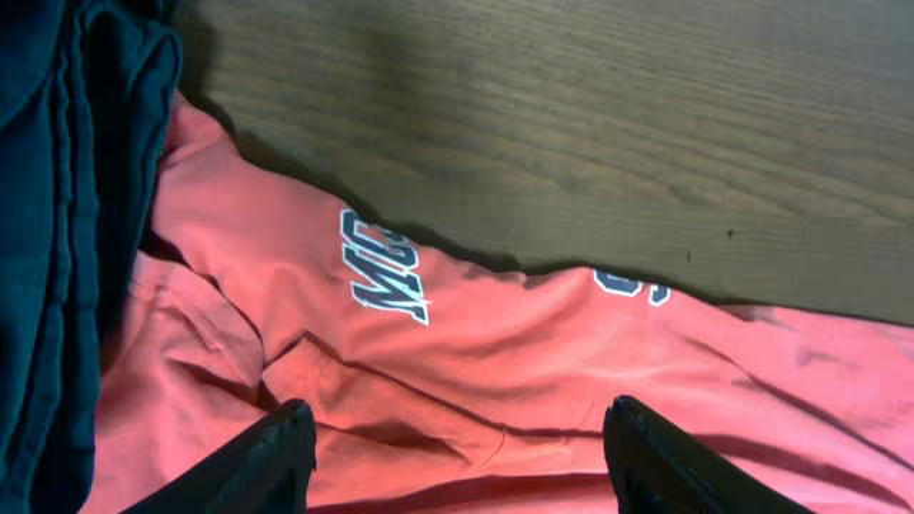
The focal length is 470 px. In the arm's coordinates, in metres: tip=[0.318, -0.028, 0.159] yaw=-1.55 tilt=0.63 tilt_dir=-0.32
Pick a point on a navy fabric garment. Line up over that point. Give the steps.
Navy fabric garment: at (57, 214)
Going straight down, the gripper lands at: (386, 357)
Gap right in the picture: about -0.122 m
Gap up in the picture: about 0.056 m
Picture right, in the arm's axes = (cos(yaw), sin(yaw)) = (cos(-1.55), sin(-1.55)) = (0.021, -1.000)
Picture up, in the arm's axes = (-sin(yaw), cos(yaw)) = (1.000, 0.021)
Move = gap right * picture right + gap up * picture up = -0.122 * (0.021, -1.000) + 0.056 * (1.000, 0.021) = (0.053, 0.123) m
New position = tip + move = (0.318, -0.028) + (0.053, 0.123) = (0.371, 0.095) m
Length of the move = sqrt(0.053^2 + 0.123^2) = 0.134 m
Lined up before the move (within 0.02 m)? 0.134 >= 0.02, so no
